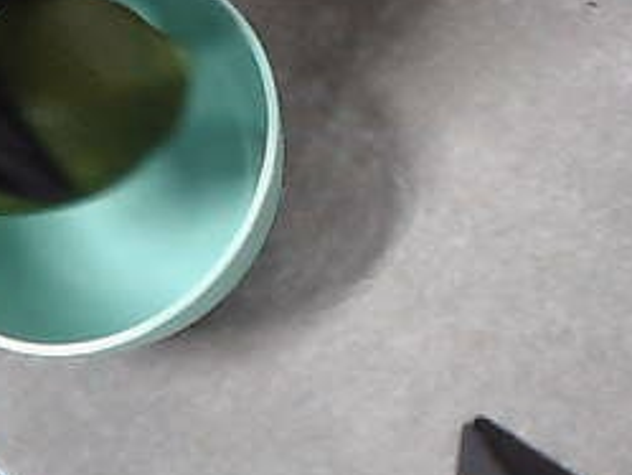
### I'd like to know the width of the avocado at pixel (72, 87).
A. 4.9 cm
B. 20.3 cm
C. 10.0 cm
A.

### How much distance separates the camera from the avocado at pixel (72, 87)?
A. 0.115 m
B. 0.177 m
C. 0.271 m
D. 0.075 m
C.

